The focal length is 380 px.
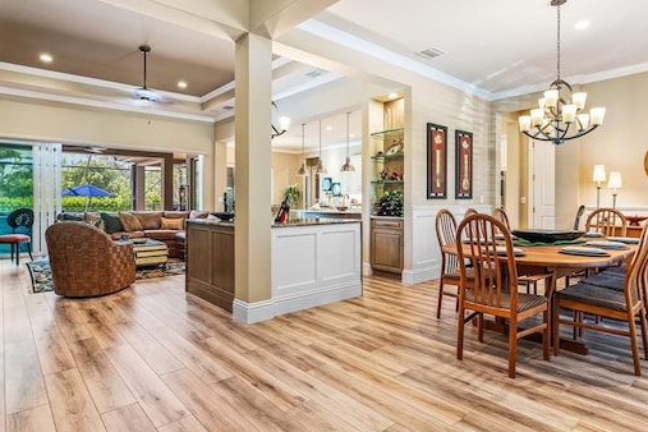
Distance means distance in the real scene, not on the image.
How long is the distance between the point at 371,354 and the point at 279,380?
0.74m

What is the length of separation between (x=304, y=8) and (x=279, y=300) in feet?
8.52

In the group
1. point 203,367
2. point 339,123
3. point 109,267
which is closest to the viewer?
point 203,367

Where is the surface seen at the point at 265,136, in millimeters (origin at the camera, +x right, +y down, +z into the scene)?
(-553, -747, 3498)

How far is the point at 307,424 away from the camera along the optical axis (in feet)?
6.38

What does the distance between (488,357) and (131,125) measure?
298 inches

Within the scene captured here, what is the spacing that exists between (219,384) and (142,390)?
0.44 meters

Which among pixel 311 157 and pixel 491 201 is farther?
pixel 311 157

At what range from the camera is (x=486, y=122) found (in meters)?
6.46

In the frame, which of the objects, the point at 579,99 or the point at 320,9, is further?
the point at 579,99

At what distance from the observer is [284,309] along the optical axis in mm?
3744

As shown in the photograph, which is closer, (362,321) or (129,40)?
(362,321)

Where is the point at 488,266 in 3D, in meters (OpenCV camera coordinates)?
(1.11, 0.34, 2.62)

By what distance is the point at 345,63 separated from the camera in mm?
4266

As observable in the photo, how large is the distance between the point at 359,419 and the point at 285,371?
0.68 metres

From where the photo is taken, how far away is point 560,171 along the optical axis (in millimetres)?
6043

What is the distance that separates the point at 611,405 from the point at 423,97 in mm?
4153

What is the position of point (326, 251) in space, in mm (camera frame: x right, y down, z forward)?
(20, 376, 4143)

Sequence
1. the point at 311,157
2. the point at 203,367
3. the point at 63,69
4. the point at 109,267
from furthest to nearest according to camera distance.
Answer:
1. the point at 311,157
2. the point at 63,69
3. the point at 109,267
4. the point at 203,367

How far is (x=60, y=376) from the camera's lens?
2.39 m

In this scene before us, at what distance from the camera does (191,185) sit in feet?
31.3

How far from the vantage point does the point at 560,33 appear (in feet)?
14.0

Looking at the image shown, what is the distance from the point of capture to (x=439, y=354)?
2.82 meters
